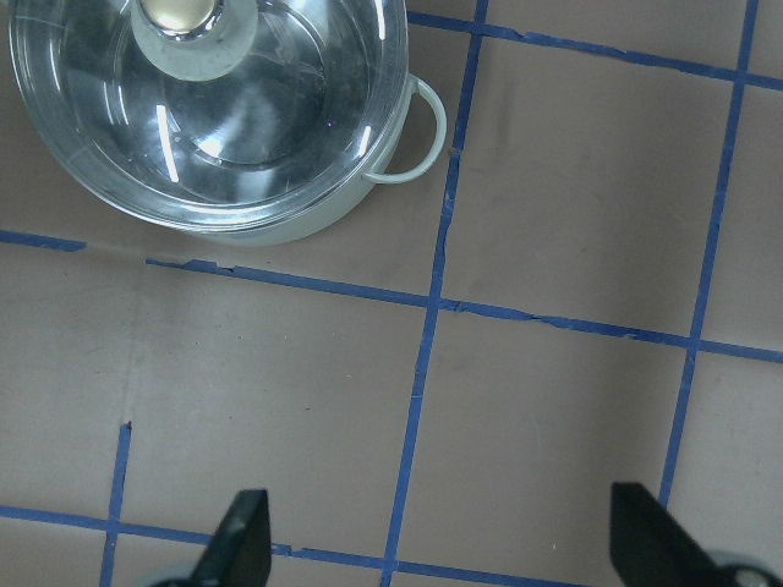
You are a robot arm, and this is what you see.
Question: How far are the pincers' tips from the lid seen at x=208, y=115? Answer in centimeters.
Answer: 33.6 centimeters

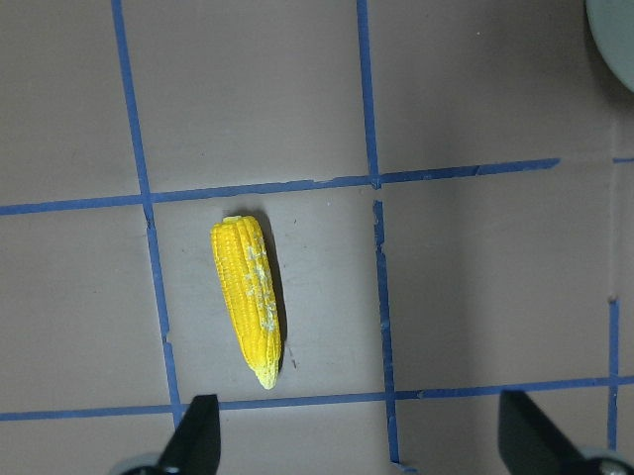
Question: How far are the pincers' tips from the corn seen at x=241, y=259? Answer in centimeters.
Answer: 29.3 centimeters

